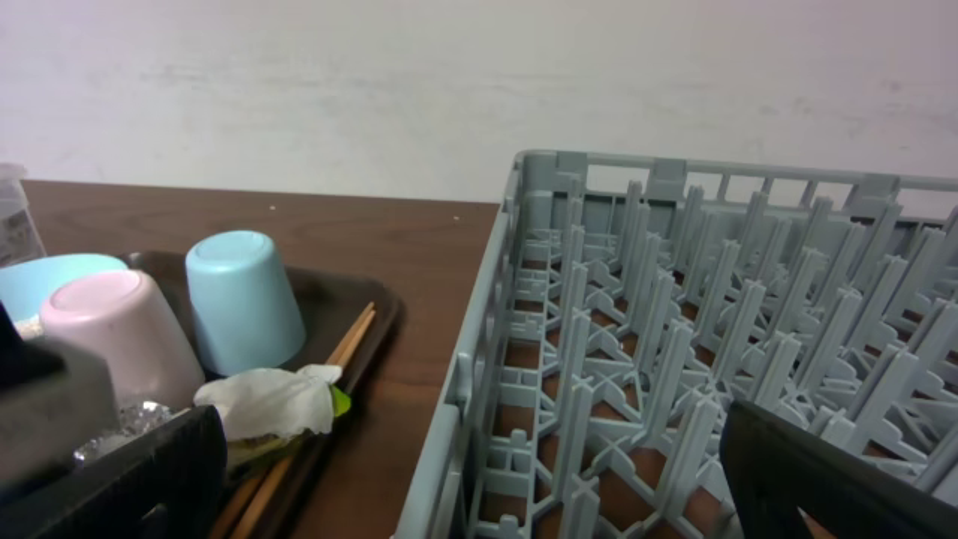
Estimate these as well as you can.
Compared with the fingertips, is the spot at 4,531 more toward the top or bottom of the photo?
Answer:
The spot at 4,531 is closer to the bottom edge than the fingertips.
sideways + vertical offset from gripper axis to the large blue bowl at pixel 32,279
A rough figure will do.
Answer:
It's 13 in to the left and 3 in down.
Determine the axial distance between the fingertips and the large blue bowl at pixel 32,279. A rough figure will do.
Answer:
That'd be 10 in.
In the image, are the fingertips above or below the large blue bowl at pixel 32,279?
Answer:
The fingertips appear below the large blue bowl at pixel 32,279 in the image.
